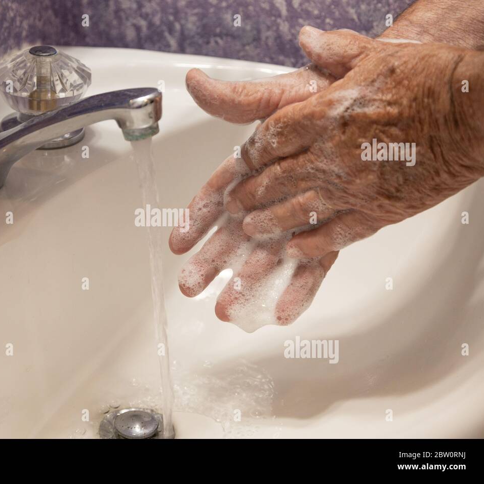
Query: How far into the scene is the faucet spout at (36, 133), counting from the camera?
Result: 24.3 inches
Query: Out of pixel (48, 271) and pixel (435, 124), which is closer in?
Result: pixel (435, 124)
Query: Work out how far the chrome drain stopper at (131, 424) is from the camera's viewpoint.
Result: 26.8 inches
